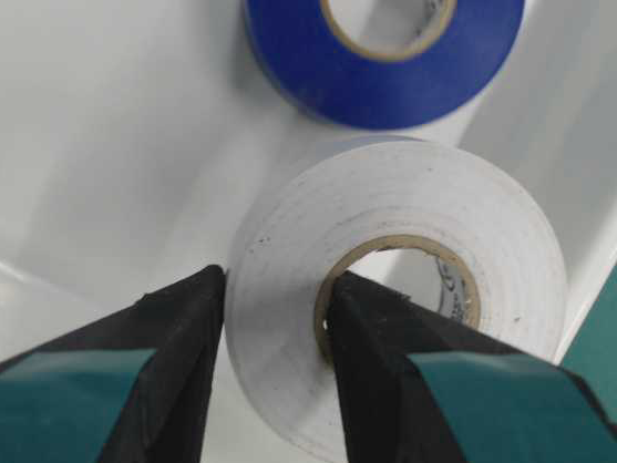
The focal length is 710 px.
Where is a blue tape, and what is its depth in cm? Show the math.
Position in the image: (296, 55)
Edges: (260, 65), (502, 65)
Size in pixels = 502 - 260 = 242 px
True size ≈ 6.6 cm
Distance = focal length × true size / size in pixels = 710 × 6.6 / 242 = 19.4 cm
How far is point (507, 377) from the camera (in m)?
0.082
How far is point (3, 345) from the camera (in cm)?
20.9
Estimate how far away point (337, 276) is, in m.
0.136
